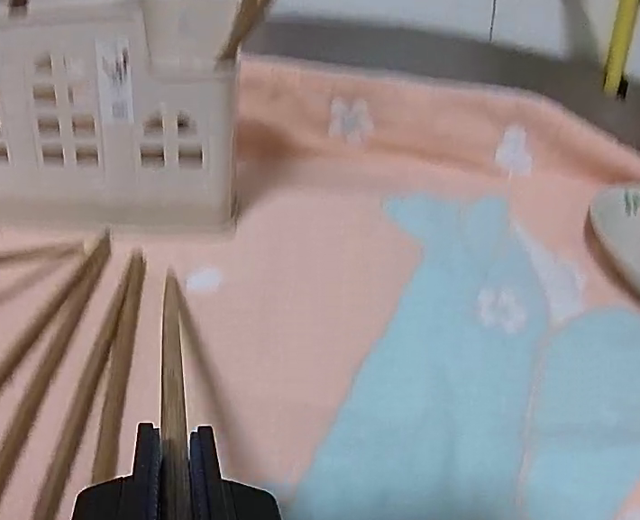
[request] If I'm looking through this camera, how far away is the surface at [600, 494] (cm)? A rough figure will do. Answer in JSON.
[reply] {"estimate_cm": 21}
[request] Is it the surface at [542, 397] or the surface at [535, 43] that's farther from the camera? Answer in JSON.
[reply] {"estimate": "surface at [535, 43]"}
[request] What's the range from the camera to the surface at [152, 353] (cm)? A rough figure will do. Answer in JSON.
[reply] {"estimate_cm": 25}
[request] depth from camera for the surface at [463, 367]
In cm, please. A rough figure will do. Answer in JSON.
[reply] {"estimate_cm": 27}
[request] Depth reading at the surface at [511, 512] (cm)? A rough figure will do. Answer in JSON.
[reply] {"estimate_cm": 20}
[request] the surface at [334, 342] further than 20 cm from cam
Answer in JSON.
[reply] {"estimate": true}
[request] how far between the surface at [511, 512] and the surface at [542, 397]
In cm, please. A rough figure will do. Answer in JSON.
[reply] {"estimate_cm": 7}
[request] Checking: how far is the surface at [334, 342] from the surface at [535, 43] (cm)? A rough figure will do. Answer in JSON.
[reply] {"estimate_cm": 34}
